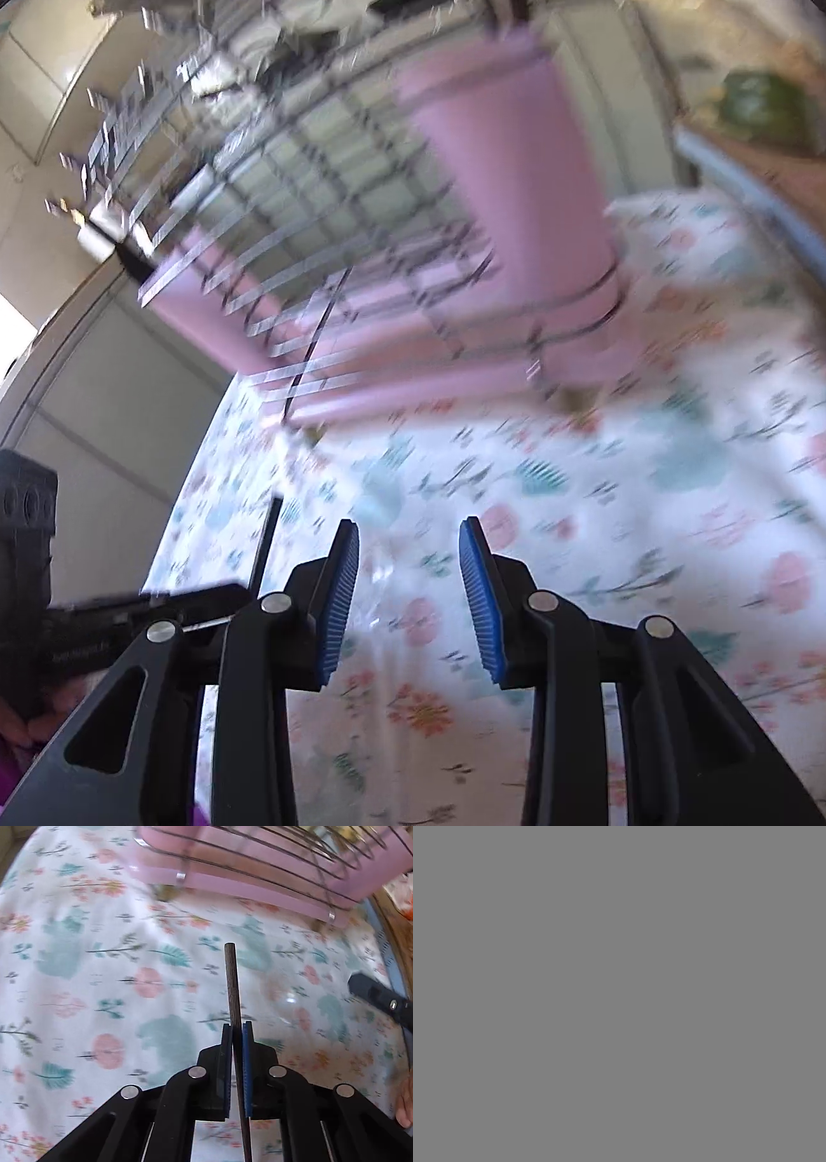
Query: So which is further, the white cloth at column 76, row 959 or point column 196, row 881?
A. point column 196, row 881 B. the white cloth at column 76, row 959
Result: A.
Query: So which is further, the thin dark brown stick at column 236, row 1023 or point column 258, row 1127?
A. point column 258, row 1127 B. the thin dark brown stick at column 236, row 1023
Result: A.
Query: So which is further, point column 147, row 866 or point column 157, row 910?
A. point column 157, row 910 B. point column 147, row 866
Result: A.
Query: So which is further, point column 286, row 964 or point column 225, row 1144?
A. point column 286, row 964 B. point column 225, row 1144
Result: A.
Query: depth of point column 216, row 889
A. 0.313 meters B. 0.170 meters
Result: B.
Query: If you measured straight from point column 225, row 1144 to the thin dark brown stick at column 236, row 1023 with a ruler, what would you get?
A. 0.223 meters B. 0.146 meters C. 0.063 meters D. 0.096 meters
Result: D.
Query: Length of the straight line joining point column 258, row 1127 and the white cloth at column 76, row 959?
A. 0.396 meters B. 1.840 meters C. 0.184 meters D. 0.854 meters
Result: C.
